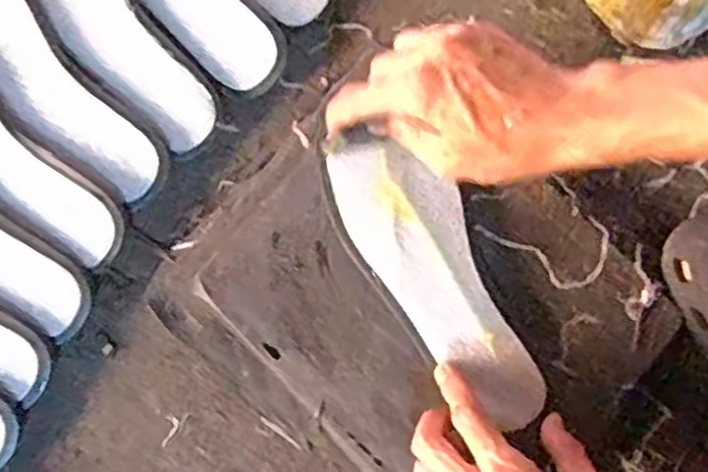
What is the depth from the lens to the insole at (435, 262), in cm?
51.8
